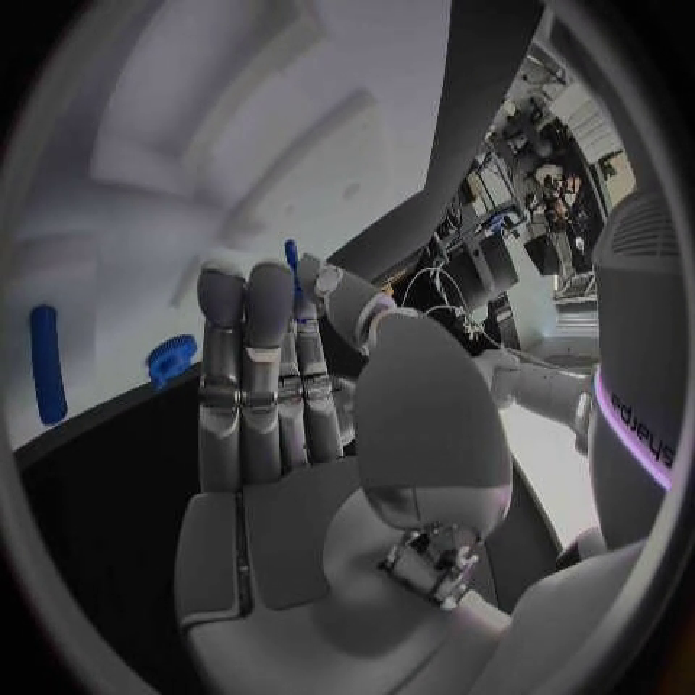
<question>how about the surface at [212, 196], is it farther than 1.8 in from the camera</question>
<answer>yes</answer>
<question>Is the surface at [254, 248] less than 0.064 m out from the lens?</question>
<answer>no</answer>
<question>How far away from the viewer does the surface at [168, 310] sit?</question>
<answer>The camera is 119 mm from the surface at [168, 310].</answer>
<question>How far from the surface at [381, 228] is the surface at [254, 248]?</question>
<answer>192 mm</answer>
